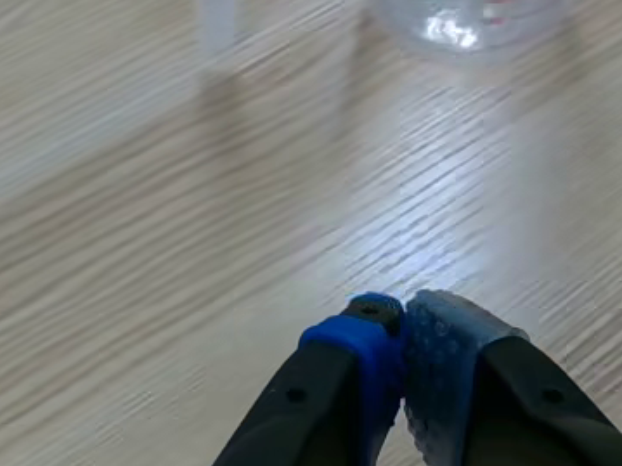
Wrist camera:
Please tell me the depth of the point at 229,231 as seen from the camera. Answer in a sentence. Looking through the camera, the point at 229,231 is about 0.218 m away.
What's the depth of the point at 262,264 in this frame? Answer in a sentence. From the viewpoint of this photo, the point at 262,264 is 0.210 m away.
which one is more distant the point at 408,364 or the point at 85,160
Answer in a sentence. Of the point at 408,364 and the point at 85,160, the one farther from the camera is the point at 85,160.
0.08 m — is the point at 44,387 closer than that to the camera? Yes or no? No.
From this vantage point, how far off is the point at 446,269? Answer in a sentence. Seen from the camera, the point at 446,269 lies at a depth of 0.200 m.
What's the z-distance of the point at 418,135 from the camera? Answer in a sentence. The distance between the lens and the point at 418,135 is 0.227 m.
